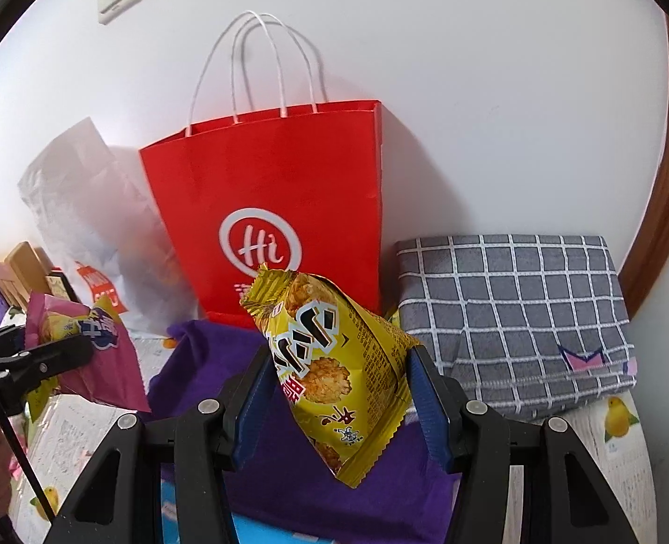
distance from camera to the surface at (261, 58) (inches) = 9.5
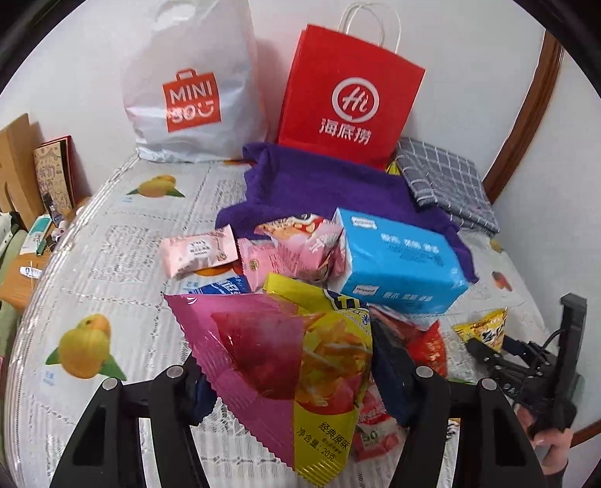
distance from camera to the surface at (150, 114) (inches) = 11.2
